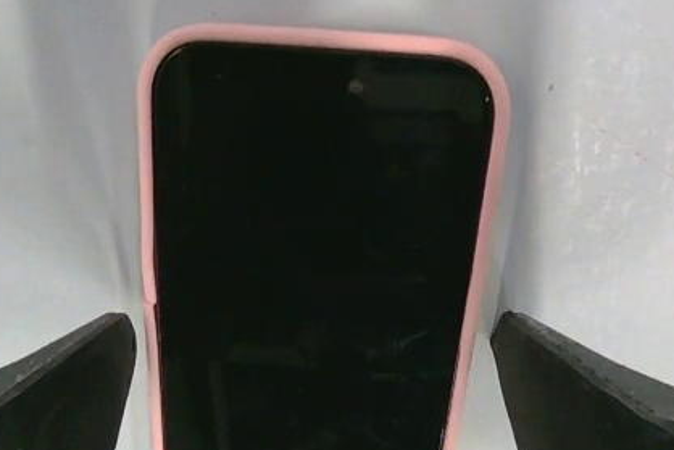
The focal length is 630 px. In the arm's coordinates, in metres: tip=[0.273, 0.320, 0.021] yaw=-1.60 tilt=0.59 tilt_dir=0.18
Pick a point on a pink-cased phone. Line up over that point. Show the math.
Pink-cased phone: pixel (234, 36)
Going straight down, the gripper lands at: (313, 330)
Error right in the picture ≈ -0.016 m
Error up in the picture ≈ 0.067 m
Picture right, in the arm's axes = (cos(yaw), sin(yaw)) = (cos(-1.60), sin(-1.60)) = (-0.029, -1.000)
Picture up, in the arm's axes = (-sin(yaw), cos(yaw)) = (1.000, -0.029)
Move = error right × picture right + error up × picture up = -0.016 × (-0.029, -1.000) + 0.067 × (1.000, -0.029) = (0.067, 0.014) m
Target = tip + move = (0.273, 0.320) + (0.067, 0.014) = (0.340, 0.334) m
Distance to move = √(0.067² + 0.014²) = 0.068 m
Already lined up (within 0.02 m)? 0.068 ≥ 0.02, so no
